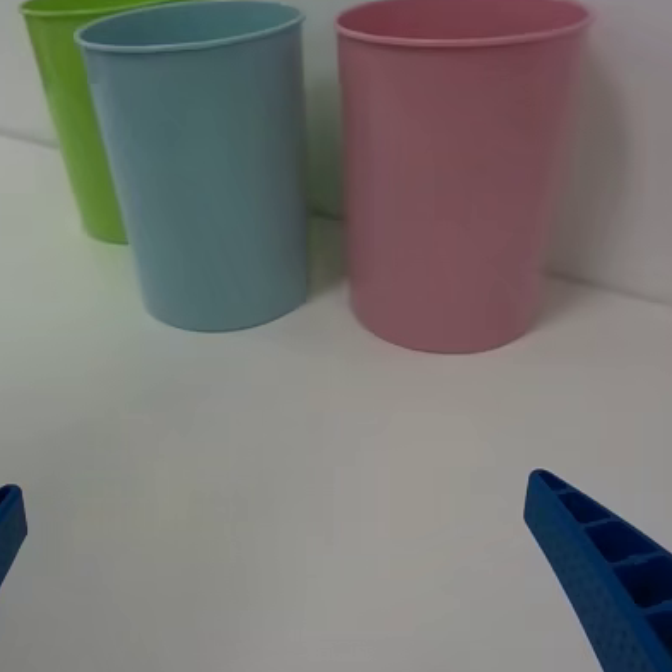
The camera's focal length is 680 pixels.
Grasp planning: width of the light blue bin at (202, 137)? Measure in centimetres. 13.9 centimetres.
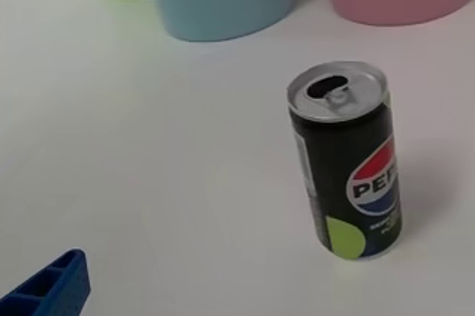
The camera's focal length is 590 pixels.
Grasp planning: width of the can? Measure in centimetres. 4.8 centimetres.
